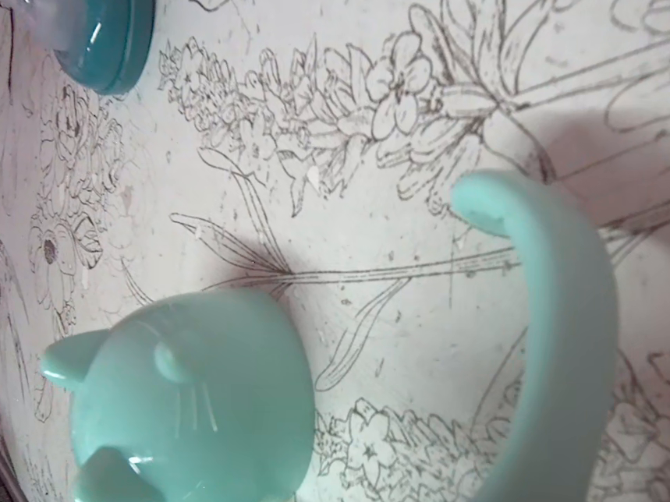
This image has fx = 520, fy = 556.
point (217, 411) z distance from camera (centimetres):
14
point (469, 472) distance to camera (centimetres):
11
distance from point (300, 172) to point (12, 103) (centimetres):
34
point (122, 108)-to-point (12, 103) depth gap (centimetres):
15
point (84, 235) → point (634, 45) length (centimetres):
28
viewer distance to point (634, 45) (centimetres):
9
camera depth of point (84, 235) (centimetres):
30
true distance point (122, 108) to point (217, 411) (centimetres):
17
